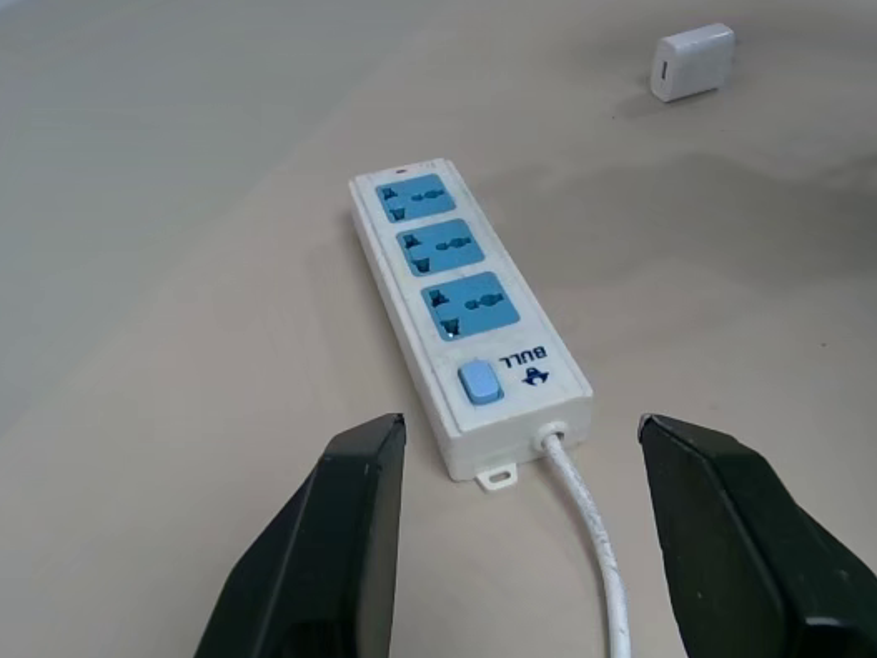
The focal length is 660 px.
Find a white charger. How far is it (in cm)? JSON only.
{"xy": [691, 62], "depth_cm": 39.1}
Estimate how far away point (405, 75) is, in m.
0.432
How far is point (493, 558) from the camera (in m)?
0.219
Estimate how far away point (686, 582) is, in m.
0.084
